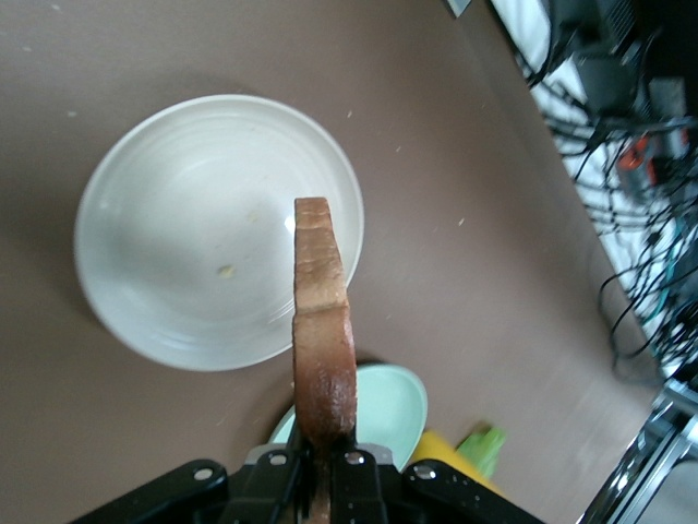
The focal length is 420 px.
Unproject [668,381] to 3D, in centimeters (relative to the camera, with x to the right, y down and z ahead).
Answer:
(85.1, 30.9, 113.0)

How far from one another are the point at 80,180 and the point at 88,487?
241 millimetres

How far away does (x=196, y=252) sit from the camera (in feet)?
1.00

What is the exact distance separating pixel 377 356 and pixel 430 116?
250 millimetres

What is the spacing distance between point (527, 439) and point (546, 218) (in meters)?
0.44

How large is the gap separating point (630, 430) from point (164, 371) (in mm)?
1232

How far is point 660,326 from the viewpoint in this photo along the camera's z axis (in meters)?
0.93

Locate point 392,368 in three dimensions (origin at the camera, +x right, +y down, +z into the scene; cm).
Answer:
(4.1, 10.6, 44.1)

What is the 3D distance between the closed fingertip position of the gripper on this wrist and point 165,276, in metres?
0.19

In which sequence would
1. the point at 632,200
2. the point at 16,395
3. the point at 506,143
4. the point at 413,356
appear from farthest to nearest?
1. the point at 632,200
2. the point at 413,356
3. the point at 506,143
4. the point at 16,395

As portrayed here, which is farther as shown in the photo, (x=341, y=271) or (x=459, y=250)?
(x=459, y=250)

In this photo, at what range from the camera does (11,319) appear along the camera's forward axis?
0.860ft

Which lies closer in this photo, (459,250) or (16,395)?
(16,395)

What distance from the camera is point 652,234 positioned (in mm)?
731

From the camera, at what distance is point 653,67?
1.455 ft

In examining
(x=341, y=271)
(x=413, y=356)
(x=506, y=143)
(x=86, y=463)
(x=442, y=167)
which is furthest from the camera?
(x=413, y=356)

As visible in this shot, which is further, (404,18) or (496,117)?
(496,117)

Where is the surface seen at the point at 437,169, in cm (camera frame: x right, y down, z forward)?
(8.3, -9.4, 41.1)

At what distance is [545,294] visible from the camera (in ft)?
2.00

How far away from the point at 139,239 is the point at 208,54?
129 millimetres

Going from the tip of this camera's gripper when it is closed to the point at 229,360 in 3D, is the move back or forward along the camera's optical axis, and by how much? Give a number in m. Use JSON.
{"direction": "forward", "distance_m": 0.170}

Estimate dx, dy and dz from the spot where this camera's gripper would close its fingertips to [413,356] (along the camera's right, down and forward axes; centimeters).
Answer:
(8.2, 4.2, 33.0)

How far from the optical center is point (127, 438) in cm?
33.3

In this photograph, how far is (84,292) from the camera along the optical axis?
279 millimetres

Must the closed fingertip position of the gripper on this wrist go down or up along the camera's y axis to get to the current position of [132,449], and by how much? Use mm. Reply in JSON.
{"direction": "down", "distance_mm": 85}

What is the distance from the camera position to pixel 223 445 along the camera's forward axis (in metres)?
0.39

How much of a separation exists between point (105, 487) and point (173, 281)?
0.605ft
